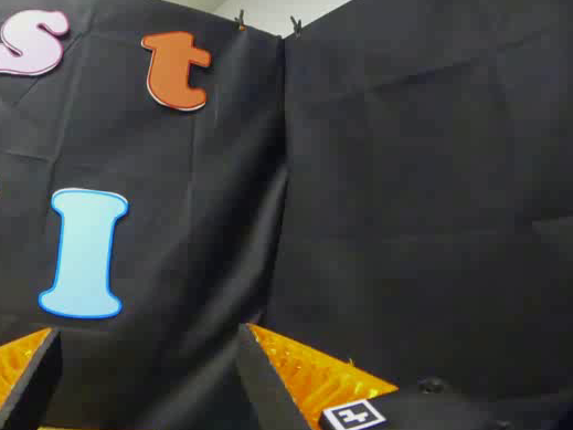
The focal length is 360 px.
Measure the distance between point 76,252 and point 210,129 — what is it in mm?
468

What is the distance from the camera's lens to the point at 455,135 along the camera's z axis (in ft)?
1.918

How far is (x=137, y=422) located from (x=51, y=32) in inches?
44.87

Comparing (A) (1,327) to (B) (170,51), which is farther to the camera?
(B) (170,51)

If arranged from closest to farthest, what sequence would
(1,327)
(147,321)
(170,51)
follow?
(1,327) → (147,321) → (170,51)

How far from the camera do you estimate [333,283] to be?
0.712m

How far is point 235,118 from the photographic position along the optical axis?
883mm

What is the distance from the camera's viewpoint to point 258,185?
0.875 m

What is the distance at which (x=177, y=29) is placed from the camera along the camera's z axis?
33.51 inches

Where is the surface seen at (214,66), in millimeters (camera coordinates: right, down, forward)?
(-180, -472, 902)

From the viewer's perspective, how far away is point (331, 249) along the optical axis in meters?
0.739

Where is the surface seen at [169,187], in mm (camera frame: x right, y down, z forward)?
(-261, -69, 757)

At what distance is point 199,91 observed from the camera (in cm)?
85.0

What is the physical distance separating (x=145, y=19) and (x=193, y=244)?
0.726m

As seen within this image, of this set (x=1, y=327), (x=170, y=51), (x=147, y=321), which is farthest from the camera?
(x=170, y=51)

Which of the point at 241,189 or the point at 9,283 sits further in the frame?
the point at 241,189

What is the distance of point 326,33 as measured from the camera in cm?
89.3

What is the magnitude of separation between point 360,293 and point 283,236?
0.882 ft

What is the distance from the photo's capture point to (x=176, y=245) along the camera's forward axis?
2.399 ft

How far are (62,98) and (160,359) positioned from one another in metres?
0.719

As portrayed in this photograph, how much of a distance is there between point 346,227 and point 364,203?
6.6 centimetres

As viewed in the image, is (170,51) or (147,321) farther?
(170,51)

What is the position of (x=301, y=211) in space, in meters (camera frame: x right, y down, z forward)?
(0.037, -0.008, 0.833)
